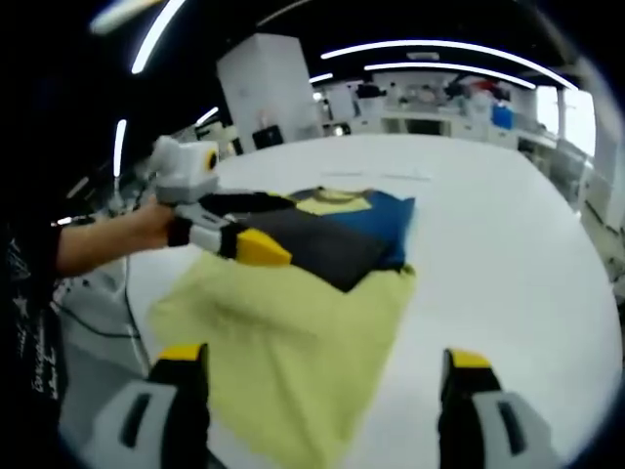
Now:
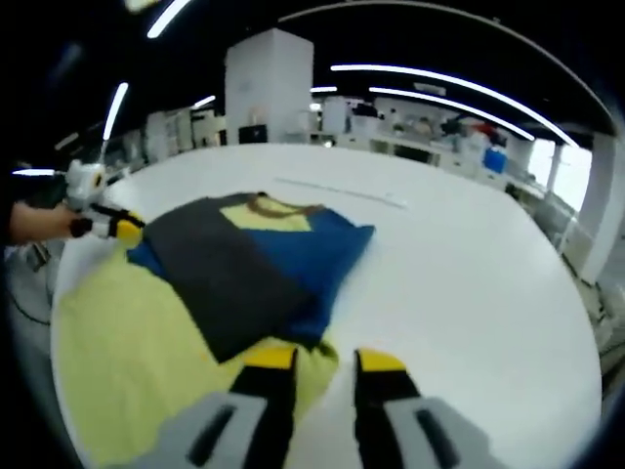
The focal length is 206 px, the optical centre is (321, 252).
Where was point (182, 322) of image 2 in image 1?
[307, 280]
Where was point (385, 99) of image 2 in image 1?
[382, 74]
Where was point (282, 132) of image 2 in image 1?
[295, 128]
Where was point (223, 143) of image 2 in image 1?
[238, 152]
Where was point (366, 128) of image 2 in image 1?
[374, 108]
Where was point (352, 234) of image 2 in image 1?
[400, 206]
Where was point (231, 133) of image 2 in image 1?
[245, 140]
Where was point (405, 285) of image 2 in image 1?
[443, 231]
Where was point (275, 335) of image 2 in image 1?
[376, 268]
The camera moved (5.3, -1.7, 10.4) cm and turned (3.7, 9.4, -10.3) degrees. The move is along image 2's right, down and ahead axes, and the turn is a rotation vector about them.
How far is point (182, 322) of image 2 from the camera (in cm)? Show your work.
Match in image 1: (307, 280)
Lens distortion: too large to triangulate
Estimated depth ≈ 13.7 cm
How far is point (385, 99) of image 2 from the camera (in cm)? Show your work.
Match in image 1: (382, 74)
Lens distortion: too large to triangulate
Estimated depth ≈ 469.7 cm
